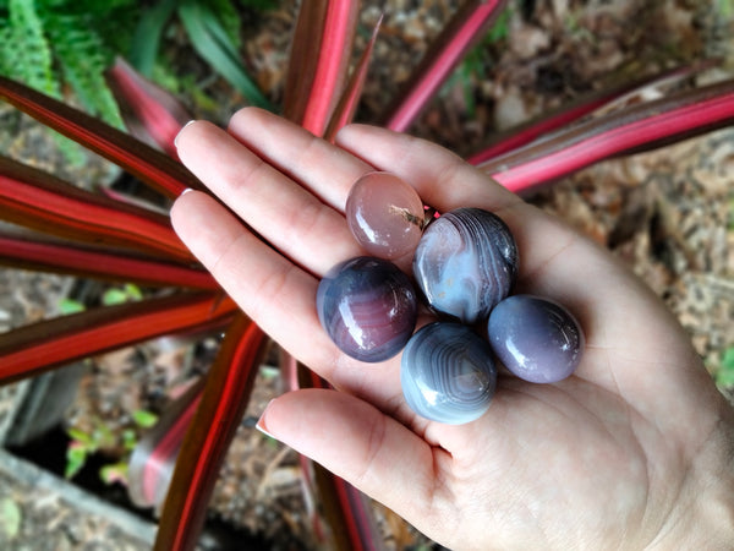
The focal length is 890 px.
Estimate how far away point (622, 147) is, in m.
0.275
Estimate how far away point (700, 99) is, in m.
0.264
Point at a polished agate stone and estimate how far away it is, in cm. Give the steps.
Location: (466, 263)
Opposite edges: (453, 317), (478, 208)
Apparent span = √((478 − 453)² + (317 − 208)²) = 112 px
True span ≈ 2.9 cm
Depth = focal length × true span / apparent span = 890 × 2.9 / 112 = 23.0 cm
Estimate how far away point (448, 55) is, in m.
0.306
